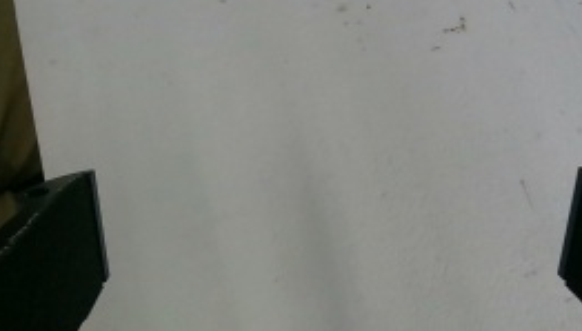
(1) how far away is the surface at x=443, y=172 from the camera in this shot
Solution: 25.0 cm
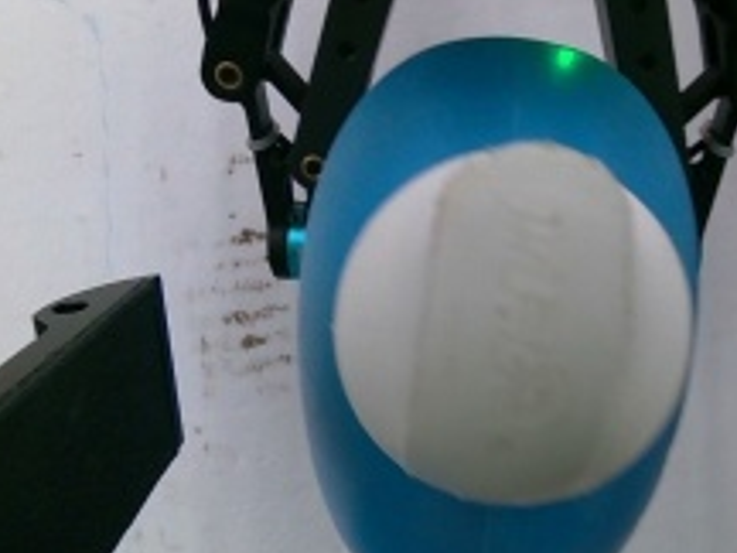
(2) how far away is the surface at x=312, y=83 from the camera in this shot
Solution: 14.1 cm
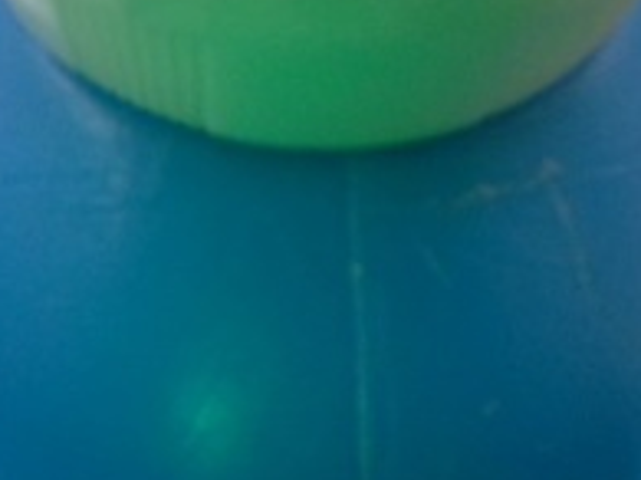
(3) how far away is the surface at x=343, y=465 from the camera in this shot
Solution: 5.8 cm
